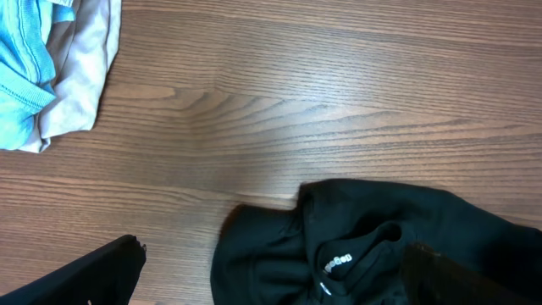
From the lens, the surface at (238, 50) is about 0.329 m away.
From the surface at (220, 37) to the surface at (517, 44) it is 0.370 m.
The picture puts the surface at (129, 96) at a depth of 0.330 m.
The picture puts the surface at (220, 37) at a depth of 0.326 m.
